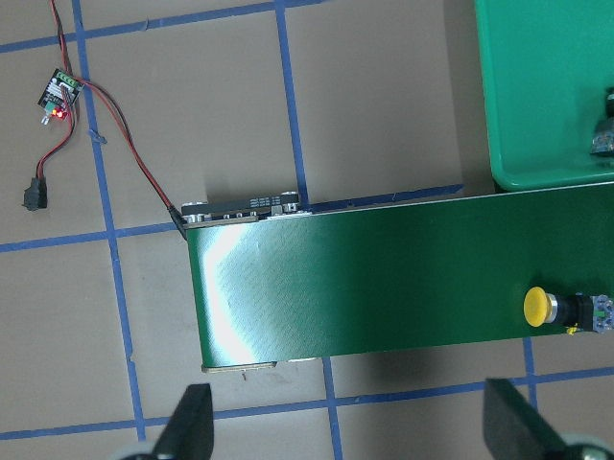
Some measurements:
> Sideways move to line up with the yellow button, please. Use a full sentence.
Seen from the wrist camera, the yellow button is offset from the fingertips by 20.8 centimetres to the right.
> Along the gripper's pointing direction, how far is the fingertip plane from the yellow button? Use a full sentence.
Only counting the approach direction, the yellow button is forward of the fingertip plane by 27.0 centimetres.
